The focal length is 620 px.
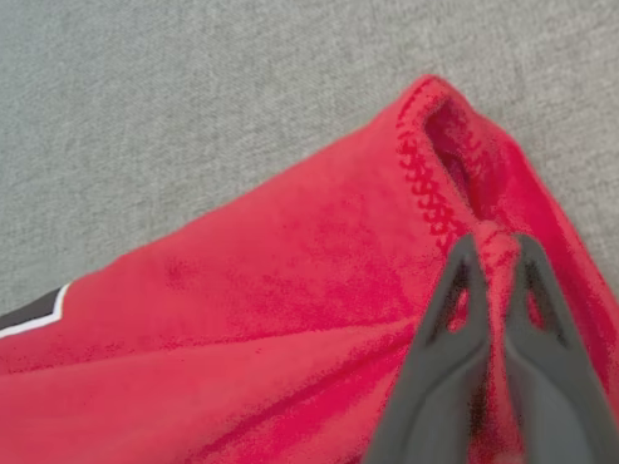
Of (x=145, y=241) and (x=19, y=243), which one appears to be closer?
(x=145, y=241)

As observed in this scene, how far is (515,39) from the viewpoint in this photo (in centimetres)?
13.1

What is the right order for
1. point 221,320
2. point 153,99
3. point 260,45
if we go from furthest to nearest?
point 153,99 > point 260,45 > point 221,320

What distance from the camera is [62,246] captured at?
21.4 cm

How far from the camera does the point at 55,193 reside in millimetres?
225

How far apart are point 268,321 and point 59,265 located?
93 millimetres

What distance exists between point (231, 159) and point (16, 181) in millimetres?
101

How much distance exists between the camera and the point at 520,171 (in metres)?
0.116

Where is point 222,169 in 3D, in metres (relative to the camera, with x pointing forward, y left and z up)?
(0.177, 0.022, 0.017)

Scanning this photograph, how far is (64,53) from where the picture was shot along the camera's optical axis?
0.254 metres

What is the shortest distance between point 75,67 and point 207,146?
0.088 metres

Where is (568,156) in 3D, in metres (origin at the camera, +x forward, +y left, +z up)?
(0.116, -0.051, 0.016)

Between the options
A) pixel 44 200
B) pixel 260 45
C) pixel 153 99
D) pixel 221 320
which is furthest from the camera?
pixel 44 200

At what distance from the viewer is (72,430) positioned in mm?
160

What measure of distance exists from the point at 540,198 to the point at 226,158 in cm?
9.2

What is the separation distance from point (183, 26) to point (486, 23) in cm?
10.8

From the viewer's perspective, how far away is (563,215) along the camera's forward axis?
0.362 feet

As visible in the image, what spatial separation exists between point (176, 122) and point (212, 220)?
0.190ft

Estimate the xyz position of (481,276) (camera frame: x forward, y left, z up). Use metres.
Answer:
(0.088, -0.024, -0.007)

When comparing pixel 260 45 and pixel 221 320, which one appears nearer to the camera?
pixel 221 320

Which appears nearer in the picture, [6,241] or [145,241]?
[145,241]

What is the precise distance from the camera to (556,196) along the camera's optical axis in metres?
0.115

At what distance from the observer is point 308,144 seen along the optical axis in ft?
0.527
